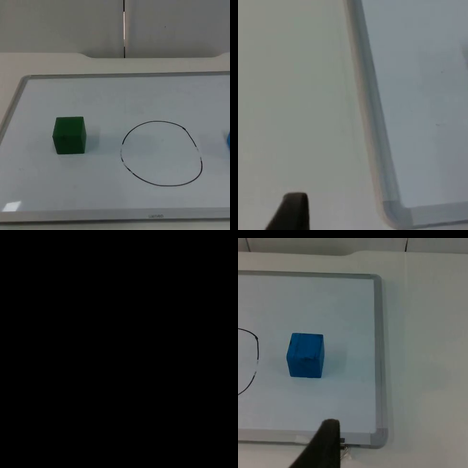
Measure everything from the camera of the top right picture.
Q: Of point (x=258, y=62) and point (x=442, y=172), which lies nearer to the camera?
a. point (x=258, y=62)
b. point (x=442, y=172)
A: b
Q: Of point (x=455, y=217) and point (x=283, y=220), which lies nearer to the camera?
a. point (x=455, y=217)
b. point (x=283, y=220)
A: b
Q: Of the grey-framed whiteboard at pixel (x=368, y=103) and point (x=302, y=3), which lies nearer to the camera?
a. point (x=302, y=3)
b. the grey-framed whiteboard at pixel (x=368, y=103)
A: b
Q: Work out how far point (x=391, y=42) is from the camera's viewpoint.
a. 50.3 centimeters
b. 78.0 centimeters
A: a
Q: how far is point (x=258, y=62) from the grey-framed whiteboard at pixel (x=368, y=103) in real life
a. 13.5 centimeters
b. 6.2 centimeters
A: a
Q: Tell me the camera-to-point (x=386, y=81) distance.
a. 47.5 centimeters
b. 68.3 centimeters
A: a
